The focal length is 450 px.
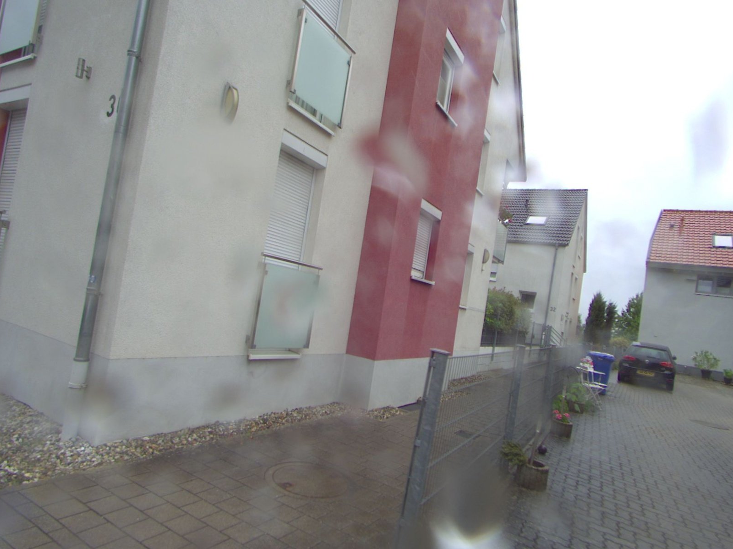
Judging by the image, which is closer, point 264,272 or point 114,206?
point 114,206

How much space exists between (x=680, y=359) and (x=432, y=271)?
23266mm

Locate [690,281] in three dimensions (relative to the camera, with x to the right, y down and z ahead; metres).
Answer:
(17.75, 0.37, 24.73)

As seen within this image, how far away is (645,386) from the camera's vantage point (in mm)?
16077

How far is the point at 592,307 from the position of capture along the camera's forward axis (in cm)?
3370

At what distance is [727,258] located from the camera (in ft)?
79.1

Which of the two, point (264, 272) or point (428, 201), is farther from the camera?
point (428, 201)

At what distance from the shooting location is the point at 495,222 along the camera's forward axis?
12.7 meters

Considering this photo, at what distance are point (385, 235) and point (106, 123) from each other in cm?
377

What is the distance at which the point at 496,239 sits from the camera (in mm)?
12956

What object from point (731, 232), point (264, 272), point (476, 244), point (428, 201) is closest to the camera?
point (264, 272)

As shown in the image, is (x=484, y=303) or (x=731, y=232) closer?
(x=484, y=303)

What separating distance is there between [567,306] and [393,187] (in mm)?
22919

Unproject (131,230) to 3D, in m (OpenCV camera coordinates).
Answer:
(-1.99, -0.36, 3.85)

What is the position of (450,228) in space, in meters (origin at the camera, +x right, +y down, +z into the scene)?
(1.58, -0.84, 8.50)

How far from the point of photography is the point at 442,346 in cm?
878

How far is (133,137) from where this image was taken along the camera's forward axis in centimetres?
394

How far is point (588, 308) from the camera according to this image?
1344 inches

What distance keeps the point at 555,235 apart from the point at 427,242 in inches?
745

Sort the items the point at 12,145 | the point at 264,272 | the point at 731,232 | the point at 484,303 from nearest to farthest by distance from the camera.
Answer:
the point at 264,272 < the point at 12,145 < the point at 484,303 < the point at 731,232

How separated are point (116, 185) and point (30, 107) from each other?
7.30ft

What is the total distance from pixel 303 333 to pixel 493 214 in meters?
8.12

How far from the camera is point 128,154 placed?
398 centimetres
